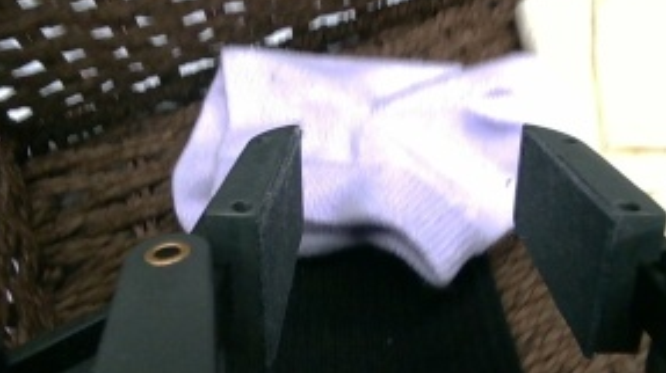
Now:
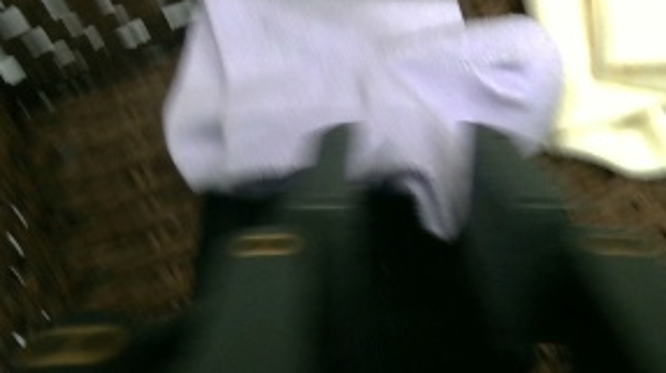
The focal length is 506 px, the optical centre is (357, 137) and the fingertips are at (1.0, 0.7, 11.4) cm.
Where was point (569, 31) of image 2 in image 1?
[577, 104]
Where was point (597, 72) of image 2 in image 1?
[604, 147]
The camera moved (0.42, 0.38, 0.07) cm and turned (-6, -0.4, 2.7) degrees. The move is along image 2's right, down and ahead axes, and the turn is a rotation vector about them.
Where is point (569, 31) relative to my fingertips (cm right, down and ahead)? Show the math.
Match in image 1: (577, 104)
Lens distortion: small
Corrected for the turn = (577, 104) rotated by (6, 0.4, -2.7) degrees = (581, 39)
Parallax in x = 581 - 569 = 12 px
Pixels from centre = 581 - 357 = 224 px
Depth = (focal length * move right - pixels from centre * move ahead) / parallax = (506 * 0.42 - 224 * 0.07) / 12 = (212.52 - 15.68) / 12 = 196.84 / 12 = 16.4 cm
Right of the camera = (x - centre x) * depth / focal length = (569 - 357) * 16.4 / 506 = 6.9 cm
Down from the camera = (y - centre y) * depth / focal length = (31 - 137) * 16.4 / 506 = -3.4 cm
Offset = (right, down, depth) - fingertips = (6.9, -3.4, 16.4) - (1.0, 0.7, 11.4) = (5.9, -4.1, 5.0) cm
Between the fingers? no
